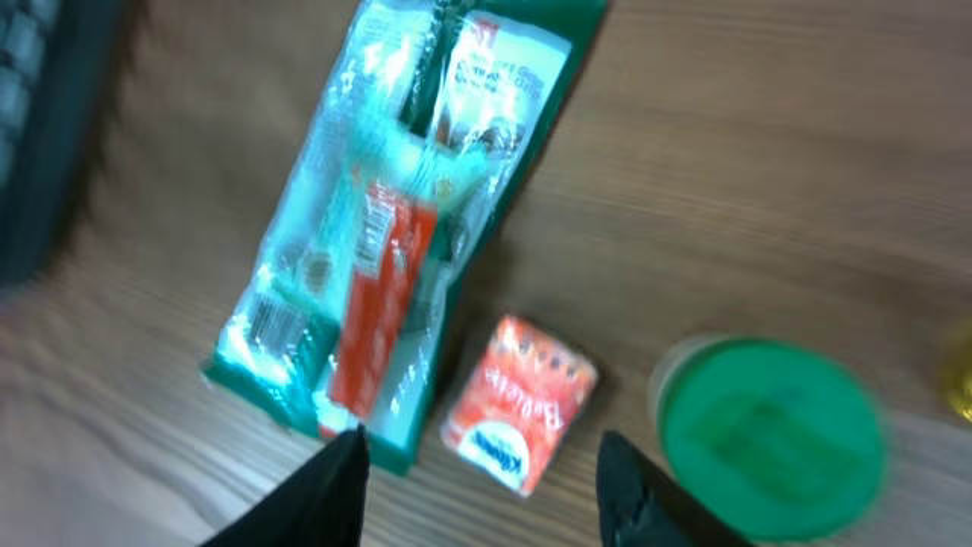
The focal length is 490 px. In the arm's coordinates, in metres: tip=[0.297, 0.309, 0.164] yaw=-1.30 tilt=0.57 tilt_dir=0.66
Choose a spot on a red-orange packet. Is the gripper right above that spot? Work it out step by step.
Red-orange packet: at (527, 389)
Where the gripper would land: (554, 373)
Offset right in the image ~ -0.013 m
Offset up in the image ~ -0.008 m
Image right, in the arm's axes = (cos(yaw), sin(yaw)) = (cos(-1.30), sin(-1.30)) = (0.267, -0.964)
Image up, in the arm's axes = (-sin(yaw), cos(yaw)) = (0.964, 0.267)
Move = offset right * image right + offset up * image up = -0.013 * (0.267, -0.964) + (-0.008) * (0.964, 0.267) = (-0.011, 0.010) m
New position = tip + move = (0.297, 0.309) + (-0.011, 0.010) = (0.286, 0.319) m
Length of the move = sqrt((-0.011)**2 + 0.010**2) = 0.015 m
Lined up (within 0.02 m)? 0.015 < 0.02, so yes
